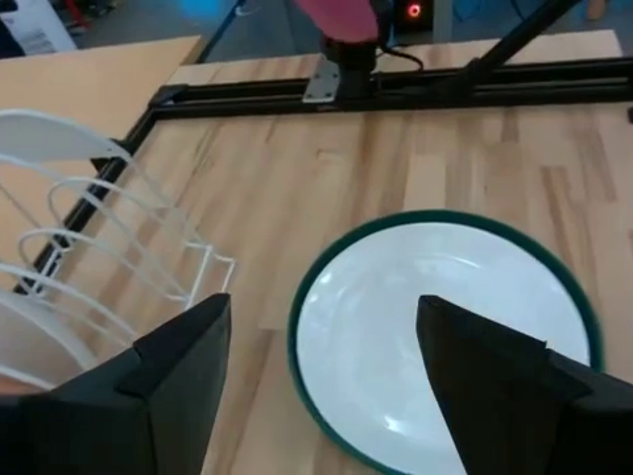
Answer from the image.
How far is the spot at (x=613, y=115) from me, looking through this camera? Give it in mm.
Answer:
560 mm.
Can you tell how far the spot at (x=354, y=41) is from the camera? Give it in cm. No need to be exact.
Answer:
58 cm.
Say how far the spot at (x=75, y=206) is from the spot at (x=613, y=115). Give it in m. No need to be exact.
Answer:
0.74 m.
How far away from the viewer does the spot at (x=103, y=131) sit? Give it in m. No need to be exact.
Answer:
0.80 m.
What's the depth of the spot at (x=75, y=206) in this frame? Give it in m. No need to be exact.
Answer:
0.61 m.
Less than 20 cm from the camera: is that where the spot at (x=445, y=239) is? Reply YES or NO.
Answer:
NO.
